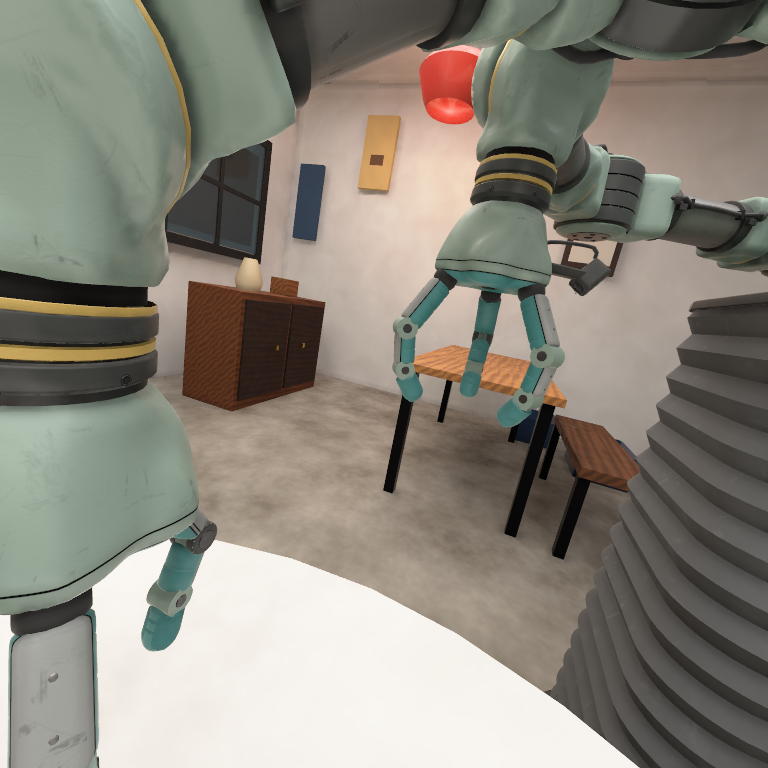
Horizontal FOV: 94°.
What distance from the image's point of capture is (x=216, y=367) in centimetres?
268.0

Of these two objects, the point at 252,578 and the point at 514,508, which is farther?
the point at 514,508

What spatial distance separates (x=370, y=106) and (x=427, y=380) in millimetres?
2978

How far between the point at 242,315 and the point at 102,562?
2.68 m

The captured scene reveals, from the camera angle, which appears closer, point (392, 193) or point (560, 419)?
point (560, 419)

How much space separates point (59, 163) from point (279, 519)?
5.477 feet

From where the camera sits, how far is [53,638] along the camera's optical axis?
0.10m

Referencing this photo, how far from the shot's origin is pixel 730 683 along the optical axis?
1.117 ft

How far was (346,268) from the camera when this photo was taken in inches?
162.06

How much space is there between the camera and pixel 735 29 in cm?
17.0

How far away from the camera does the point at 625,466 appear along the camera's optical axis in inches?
65.71

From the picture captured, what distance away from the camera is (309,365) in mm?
3578

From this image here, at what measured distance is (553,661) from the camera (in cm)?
113.7

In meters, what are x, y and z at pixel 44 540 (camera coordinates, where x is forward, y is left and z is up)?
(0.095, 0.091, -0.042)

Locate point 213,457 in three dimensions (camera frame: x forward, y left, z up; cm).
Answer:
(198.8, 95.7, -41.3)

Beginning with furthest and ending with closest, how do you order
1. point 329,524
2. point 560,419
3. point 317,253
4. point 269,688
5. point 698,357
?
1. point 317,253
2. point 560,419
3. point 329,524
4. point 698,357
5. point 269,688

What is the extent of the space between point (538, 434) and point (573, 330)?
2.23 meters

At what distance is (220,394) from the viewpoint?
8.882 ft

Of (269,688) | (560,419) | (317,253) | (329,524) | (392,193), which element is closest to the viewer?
(269,688)

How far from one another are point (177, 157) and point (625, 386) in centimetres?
401.4

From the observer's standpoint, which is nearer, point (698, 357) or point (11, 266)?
point (11, 266)

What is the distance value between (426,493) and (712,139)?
3678 millimetres

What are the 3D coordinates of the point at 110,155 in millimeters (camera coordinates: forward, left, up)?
(90, 69, 58)
